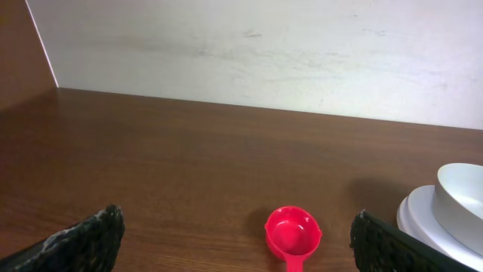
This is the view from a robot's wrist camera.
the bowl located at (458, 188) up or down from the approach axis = down
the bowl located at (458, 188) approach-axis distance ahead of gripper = 17.4 cm
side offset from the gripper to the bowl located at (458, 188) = 27.2 cm to the right
